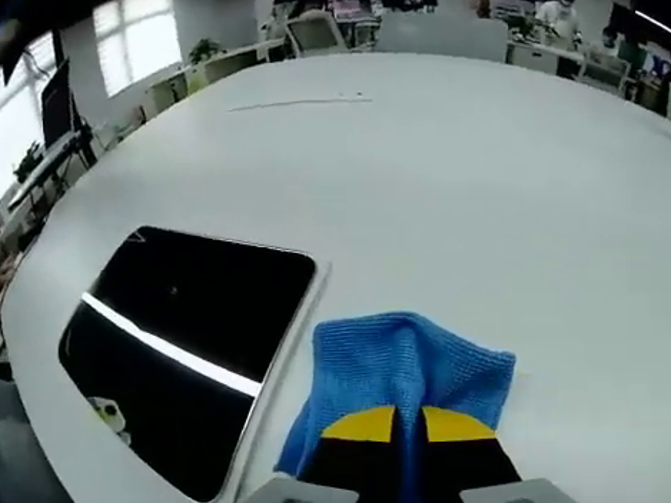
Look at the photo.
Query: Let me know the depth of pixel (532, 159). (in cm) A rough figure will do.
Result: 26 centimeters
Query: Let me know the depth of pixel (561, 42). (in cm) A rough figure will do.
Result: 183 centimeters
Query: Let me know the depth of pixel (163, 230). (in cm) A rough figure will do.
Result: 25 centimeters
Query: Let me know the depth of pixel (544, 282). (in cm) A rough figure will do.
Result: 15 centimeters
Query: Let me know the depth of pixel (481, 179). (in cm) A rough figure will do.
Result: 24 centimeters
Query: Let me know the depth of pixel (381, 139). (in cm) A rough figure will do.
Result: 31 centimeters
